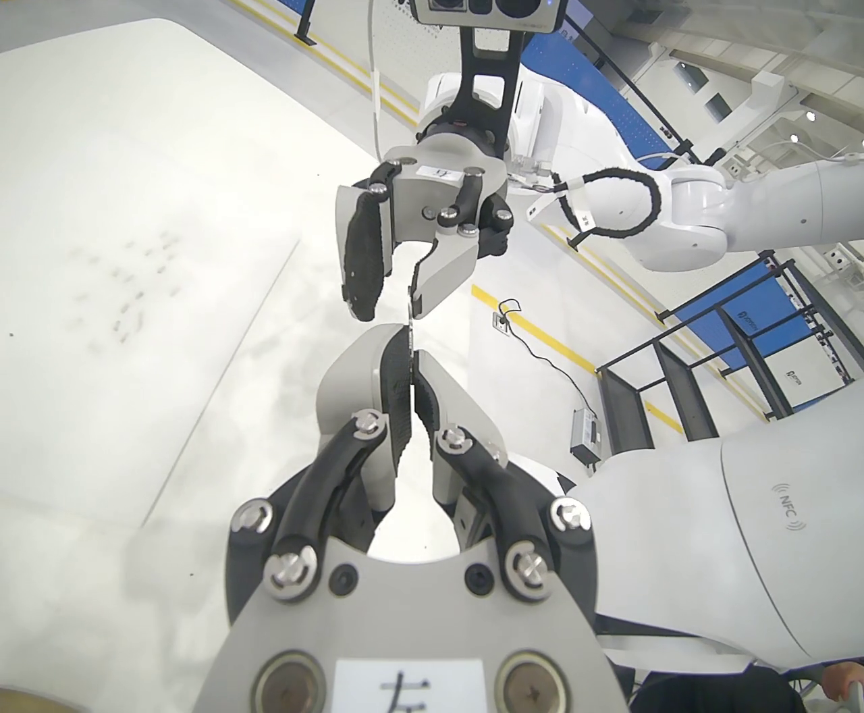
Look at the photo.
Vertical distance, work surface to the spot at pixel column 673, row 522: 122mm
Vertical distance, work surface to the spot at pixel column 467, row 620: 200mm
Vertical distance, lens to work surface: 252mm
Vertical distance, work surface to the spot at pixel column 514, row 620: 204mm
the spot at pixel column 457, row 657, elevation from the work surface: 200mm
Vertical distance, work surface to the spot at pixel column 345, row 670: 190mm
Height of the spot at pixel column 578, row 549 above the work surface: 207mm
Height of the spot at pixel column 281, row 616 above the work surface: 180mm
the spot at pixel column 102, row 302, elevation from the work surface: 0mm
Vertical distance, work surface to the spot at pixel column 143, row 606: 0mm
